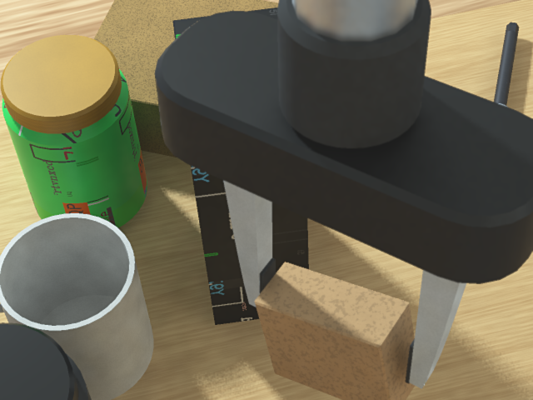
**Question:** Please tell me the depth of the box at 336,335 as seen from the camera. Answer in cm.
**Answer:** 48.1cm

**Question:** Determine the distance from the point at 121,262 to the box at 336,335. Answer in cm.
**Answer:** 22.4cm

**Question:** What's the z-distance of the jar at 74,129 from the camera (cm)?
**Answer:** 66.5cm

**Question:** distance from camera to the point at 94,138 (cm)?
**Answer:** 67.4cm

